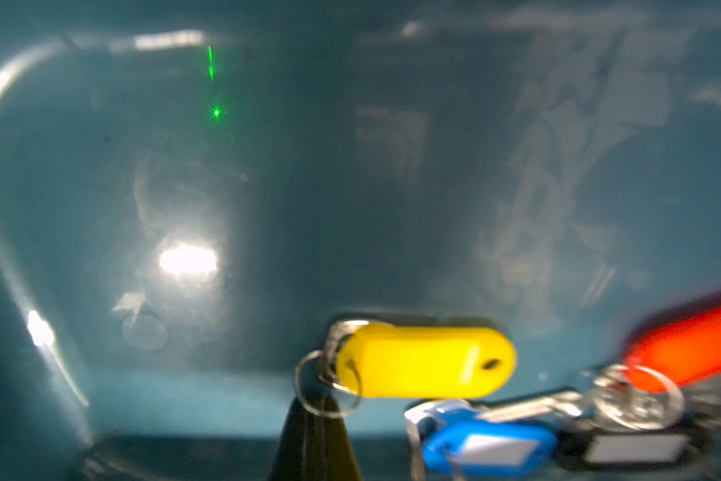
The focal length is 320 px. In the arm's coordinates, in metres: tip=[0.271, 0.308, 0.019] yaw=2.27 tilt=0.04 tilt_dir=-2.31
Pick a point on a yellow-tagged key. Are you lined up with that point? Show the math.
Yellow-tagged key: pixel (393, 361)
Spot straight below the gripper: (326, 404)
Error right in the picture: about 0.018 m
Error up in the picture: about 0.019 m
Picture right, in the arm's axes = (cos(yaw), sin(yaw)) = (cos(2.27), sin(2.27)) = (-0.644, 0.765)
Picture up, in the arm's axes = (-sin(yaw), cos(yaw)) = (-0.765, -0.644)
Move = error right * picture right + error up * picture up = 0.018 * (-0.644, 0.765) + 0.019 * (-0.765, -0.644) = (-0.026, 0.002) m
New position = tip + move = (0.271, 0.308) + (-0.026, 0.002) = (0.245, 0.310) m
Length of the move = sqrt((-0.026)^2 + 0.002^2) = 0.026 m
Lined up (within 0.02 m)? 0.026 >= 0.02, so no
